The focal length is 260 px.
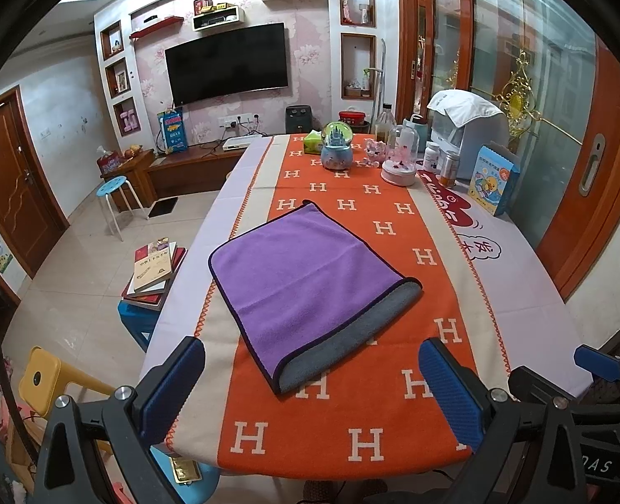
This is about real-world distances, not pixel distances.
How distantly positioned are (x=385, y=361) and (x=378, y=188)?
0.502m

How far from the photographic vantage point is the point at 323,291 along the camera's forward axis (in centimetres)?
43.1

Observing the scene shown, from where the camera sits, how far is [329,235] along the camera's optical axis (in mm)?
537

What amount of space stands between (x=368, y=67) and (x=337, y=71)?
11.18 inches

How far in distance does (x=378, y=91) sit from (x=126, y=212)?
2.666 meters

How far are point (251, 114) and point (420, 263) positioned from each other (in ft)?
7.301

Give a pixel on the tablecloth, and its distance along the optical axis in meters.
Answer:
(483, 247), 0.512 meters

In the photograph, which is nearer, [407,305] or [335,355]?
[335,355]

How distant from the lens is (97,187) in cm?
272.6

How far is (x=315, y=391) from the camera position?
31.1 centimetres

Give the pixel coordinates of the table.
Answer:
(531, 284)

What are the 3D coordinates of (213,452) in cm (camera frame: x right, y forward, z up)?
(-12.8, 24.1, -26.0)

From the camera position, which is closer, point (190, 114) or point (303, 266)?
point (303, 266)

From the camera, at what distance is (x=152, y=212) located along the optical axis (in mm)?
2084

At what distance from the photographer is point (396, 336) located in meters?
0.367

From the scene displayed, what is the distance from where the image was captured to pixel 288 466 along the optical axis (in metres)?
0.233

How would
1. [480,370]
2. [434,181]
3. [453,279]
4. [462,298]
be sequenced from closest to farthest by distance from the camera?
[480,370]
[462,298]
[453,279]
[434,181]

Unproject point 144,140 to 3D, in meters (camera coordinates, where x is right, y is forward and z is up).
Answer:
(-1.709, 2.070, 1.189)

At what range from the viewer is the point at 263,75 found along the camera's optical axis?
5.914 feet
